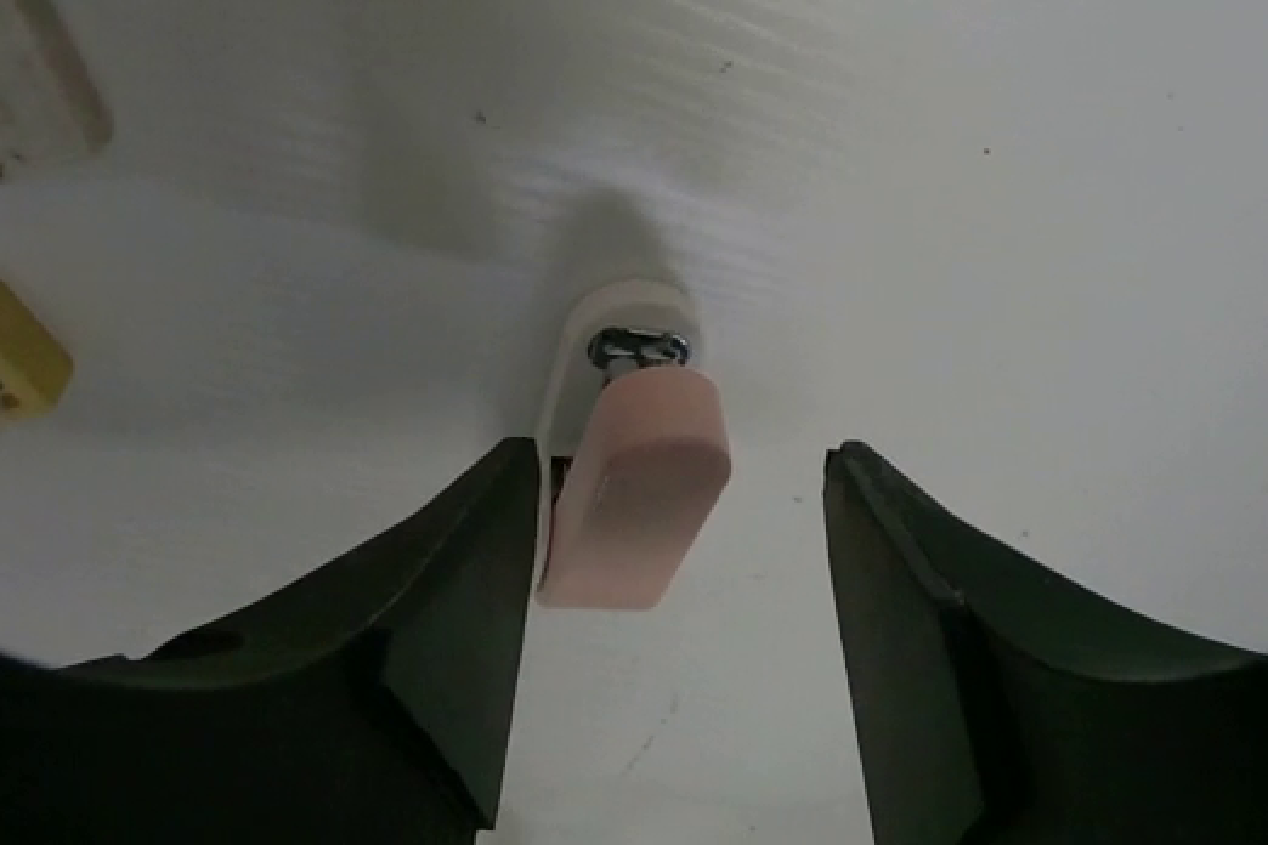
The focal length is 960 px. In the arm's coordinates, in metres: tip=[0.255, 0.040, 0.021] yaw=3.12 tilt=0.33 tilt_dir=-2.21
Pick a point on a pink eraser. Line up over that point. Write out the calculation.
Pink eraser: at (632, 491)
Spot straight below the gripper: (674, 430)
Error right in the image ≈ -0.007 m
Error up in the image ≈ -0.011 m
Image right, in the arm's axes = (cos(yaw), sin(yaw)) = (cos(3.12), sin(3.12)) = (-1.000, 0.022)
Image up, in the arm's axes = (-sin(yaw), cos(yaw)) = (-0.022, -1.000)
Move = error right * image right + error up * image up = -0.007 * (-1.000, 0.022) + (-0.011) * (-0.022, -1.000) = (0.007, 0.011) m
New position = tip + move = (0.255, 0.040) + (0.007, 0.011) = (0.262, 0.051) m
Length of the move = sqrt(0.007^2 + 0.011^2) = 0.013 m
Lined up before the move (within 0.02 m)? 0.013 < 0.02, so yes
